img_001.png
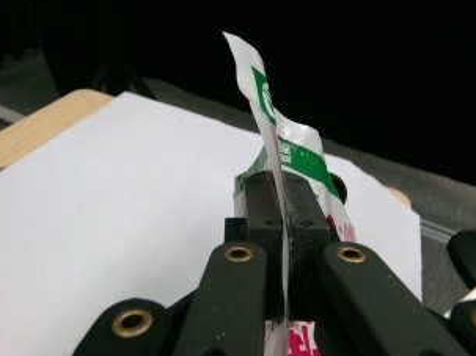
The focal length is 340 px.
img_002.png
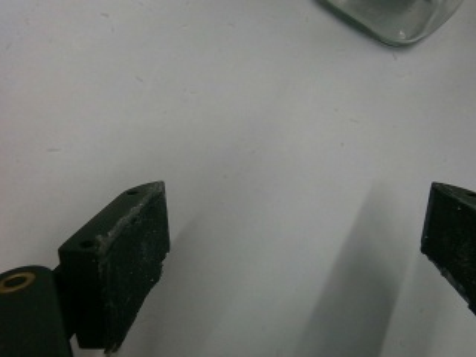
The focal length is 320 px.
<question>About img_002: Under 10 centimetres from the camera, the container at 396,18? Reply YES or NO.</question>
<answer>NO</answer>
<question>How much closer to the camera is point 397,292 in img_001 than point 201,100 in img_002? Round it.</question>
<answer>9 centimetres</answer>
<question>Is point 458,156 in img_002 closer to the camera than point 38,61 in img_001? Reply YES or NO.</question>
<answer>YES</answer>
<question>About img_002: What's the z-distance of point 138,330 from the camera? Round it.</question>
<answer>10 centimetres</answer>
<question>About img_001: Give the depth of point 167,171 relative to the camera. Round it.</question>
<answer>46 centimetres</answer>
